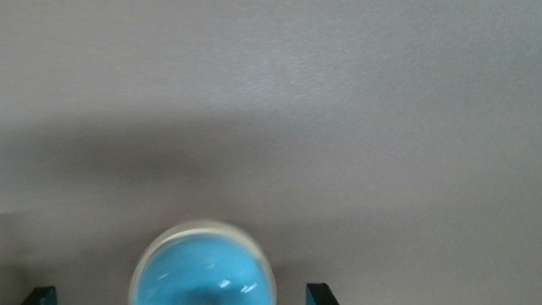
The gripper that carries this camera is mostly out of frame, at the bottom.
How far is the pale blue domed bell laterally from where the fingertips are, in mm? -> 8 mm to the right.
